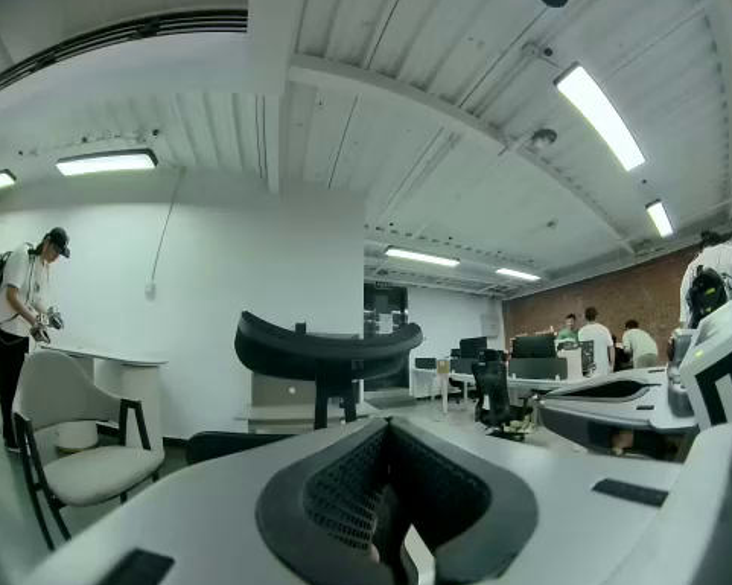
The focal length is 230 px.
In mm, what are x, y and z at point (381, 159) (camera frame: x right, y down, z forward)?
(126, -1268, 2037)

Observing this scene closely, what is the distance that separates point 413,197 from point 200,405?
291.7 centimetres

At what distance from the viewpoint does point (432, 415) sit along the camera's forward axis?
350.9 cm

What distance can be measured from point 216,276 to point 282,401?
1.175 meters

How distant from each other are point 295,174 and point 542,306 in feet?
18.418

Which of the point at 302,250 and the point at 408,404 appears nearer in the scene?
the point at 302,250

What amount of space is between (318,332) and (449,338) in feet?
13.140

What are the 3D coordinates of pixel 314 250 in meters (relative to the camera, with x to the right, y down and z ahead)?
(-0.487, -0.395, 2.148)

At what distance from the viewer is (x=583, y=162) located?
5.259ft

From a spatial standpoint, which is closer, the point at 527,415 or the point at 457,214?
the point at 527,415

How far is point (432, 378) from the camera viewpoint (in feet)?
16.404

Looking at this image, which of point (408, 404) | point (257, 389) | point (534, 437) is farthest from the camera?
point (408, 404)

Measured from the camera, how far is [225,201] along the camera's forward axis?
198.8 cm

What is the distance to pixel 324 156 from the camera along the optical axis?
2.001 meters

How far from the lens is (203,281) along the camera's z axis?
175.6 cm

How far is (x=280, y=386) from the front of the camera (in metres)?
1.746

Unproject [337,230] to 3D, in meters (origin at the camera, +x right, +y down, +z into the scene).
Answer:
(-0.293, -0.619, 2.286)

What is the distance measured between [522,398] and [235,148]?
378.9cm

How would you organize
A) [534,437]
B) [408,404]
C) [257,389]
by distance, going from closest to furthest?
[257,389]
[534,437]
[408,404]

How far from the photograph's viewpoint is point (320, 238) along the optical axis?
2.201 meters

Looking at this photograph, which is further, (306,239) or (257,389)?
(306,239)

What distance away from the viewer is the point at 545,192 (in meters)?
2.165

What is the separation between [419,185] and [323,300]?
1579 millimetres
